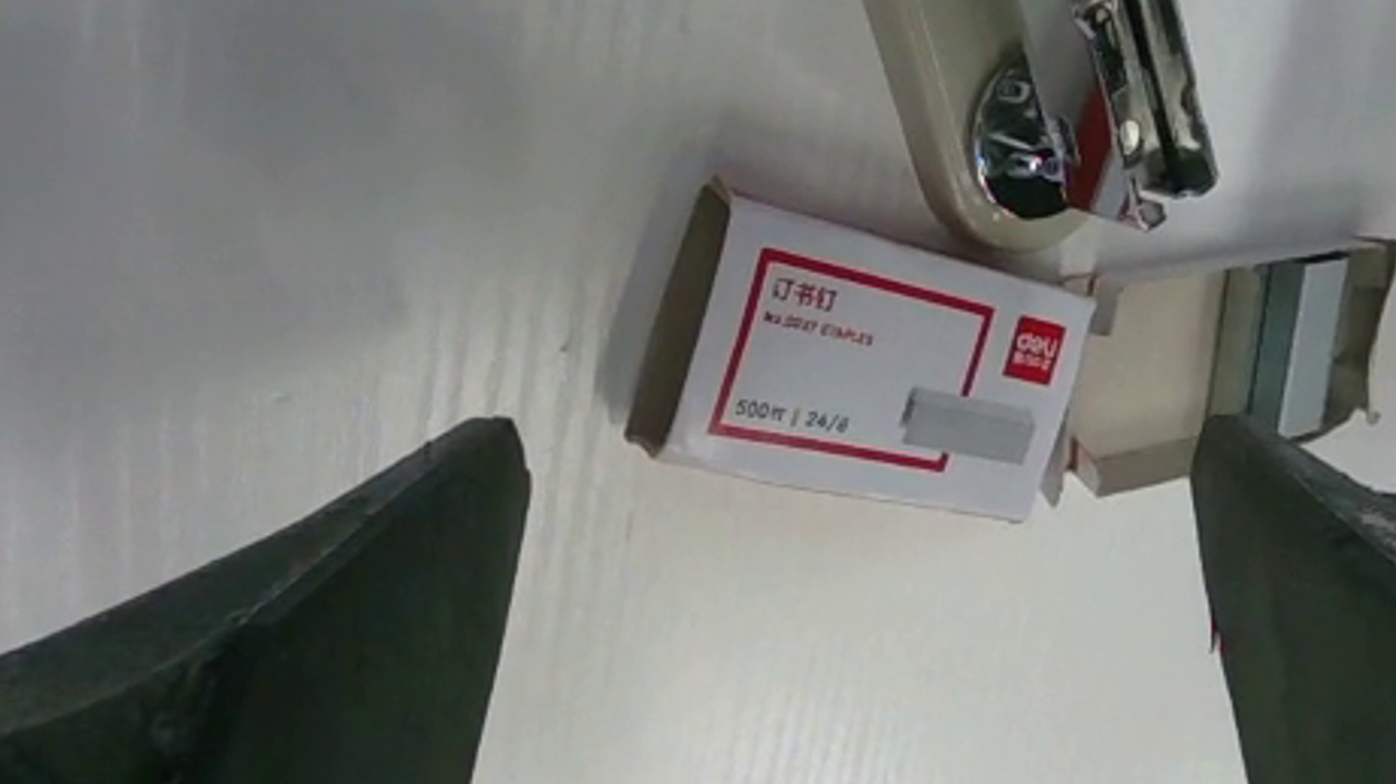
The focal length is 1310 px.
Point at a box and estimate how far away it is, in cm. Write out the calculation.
Position in the image: (858, 367)
Edges: (825, 488), (899, 245)
Size in pixels = √((899 - 825)² + (488 - 245)²) = 254 px
Physical size ≈ 3.7 cm
Depth = focal length × physical size / size in pixels = 1310 × 3.7 / 254 = 19.1 cm
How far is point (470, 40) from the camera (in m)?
0.160
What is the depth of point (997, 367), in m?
0.204
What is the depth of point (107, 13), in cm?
13.9
